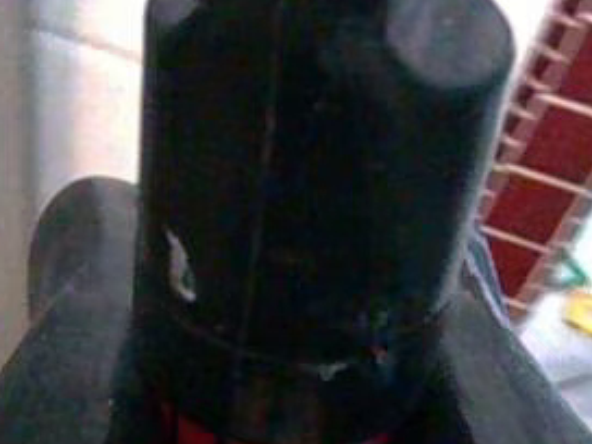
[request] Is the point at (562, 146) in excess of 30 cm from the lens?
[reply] yes
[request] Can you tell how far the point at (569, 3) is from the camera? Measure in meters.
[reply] 0.439 m
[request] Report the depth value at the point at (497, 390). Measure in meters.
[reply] 0.067 m
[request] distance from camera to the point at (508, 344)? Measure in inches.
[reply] 2.8 in
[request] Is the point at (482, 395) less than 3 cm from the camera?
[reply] no
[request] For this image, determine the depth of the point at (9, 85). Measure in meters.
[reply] 0.444 m
